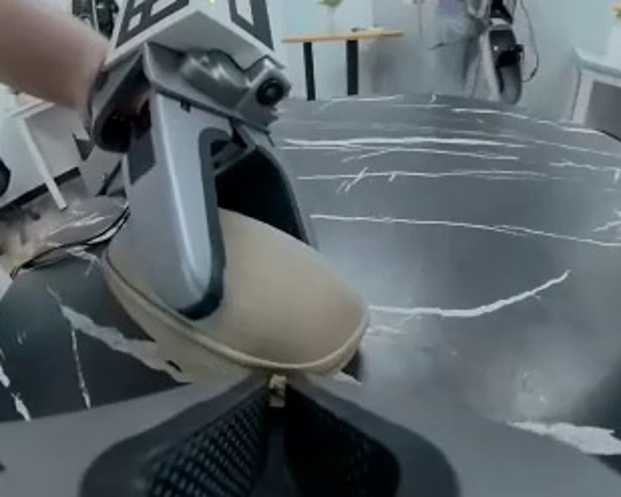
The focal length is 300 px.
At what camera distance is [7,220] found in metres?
1.998

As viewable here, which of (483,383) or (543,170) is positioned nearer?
(483,383)

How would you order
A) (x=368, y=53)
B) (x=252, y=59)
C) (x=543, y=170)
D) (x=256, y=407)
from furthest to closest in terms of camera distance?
(x=368, y=53)
(x=543, y=170)
(x=252, y=59)
(x=256, y=407)

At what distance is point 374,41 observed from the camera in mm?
2395

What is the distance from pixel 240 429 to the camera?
8.5cm

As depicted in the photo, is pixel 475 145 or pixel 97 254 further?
pixel 475 145

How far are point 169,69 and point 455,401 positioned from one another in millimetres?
206

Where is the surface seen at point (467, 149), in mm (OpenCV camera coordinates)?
(192, -117, 338)

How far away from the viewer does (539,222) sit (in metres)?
0.226

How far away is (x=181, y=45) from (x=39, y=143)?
3122 millimetres

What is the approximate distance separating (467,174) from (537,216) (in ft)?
0.281

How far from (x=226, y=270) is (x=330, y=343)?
49 millimetres

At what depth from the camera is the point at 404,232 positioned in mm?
231

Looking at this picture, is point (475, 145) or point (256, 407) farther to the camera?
point (475, 145)

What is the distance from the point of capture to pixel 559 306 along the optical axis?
16.4 cm

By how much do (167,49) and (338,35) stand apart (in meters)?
2.141

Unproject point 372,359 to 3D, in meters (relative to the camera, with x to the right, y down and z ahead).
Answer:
(0.033, 0.058, 0.155)

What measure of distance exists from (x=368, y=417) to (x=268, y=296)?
0.055 metres

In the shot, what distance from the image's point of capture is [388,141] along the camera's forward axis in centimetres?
36.9

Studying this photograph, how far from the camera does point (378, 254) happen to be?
215mm

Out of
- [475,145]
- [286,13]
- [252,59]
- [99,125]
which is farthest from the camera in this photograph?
[286,13]

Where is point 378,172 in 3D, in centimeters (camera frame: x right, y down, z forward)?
(7.2, -8.0, 31.0)

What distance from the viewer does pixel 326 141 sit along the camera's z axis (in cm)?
38.8
